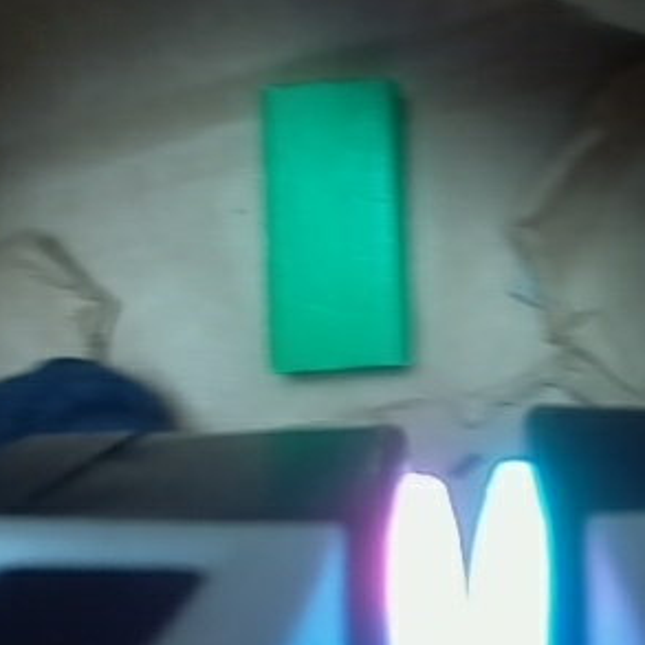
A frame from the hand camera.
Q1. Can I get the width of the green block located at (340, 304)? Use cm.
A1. 3.1 cm

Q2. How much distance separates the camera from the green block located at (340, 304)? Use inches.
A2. 6.3 in

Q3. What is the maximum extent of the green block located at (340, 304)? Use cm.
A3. 6.5 cm

